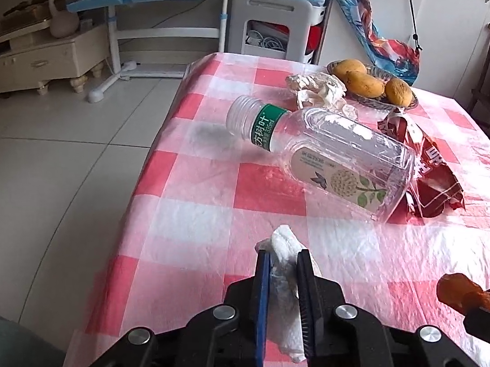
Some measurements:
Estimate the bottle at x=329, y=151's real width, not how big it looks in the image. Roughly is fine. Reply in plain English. Probably around 59 millimetres.
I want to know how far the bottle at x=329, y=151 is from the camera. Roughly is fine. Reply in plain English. 195 millimetres, roughly.
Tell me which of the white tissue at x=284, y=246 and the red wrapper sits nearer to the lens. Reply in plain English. That's the white tissue.
